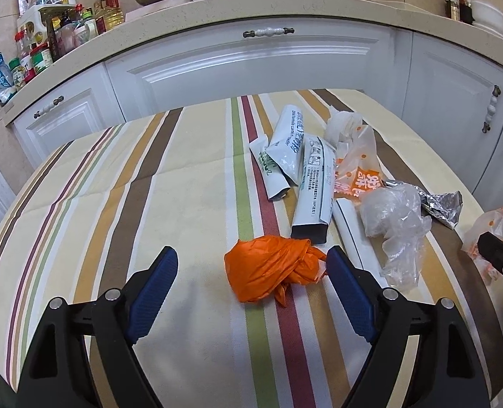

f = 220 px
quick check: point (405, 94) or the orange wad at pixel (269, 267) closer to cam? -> the orange wad at pixel (269, 267)
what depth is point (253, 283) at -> ~110 millimeters
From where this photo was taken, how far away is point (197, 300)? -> ~138 millimeters
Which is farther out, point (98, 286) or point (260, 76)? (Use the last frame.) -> point (260, 76)
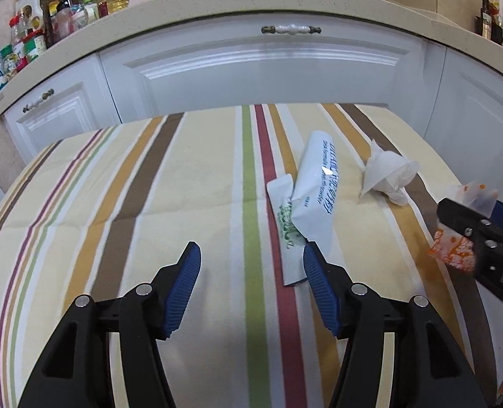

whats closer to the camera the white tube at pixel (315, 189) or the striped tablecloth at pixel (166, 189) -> the white tube
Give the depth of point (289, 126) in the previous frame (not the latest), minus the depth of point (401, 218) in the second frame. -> 82 millimeters
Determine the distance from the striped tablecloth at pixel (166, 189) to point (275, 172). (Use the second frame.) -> ~109 millimeters
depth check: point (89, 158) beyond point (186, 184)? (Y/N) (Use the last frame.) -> Y
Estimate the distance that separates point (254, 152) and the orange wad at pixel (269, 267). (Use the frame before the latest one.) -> ~157 millimeters
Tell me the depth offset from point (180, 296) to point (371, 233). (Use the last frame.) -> ~68 millimeters
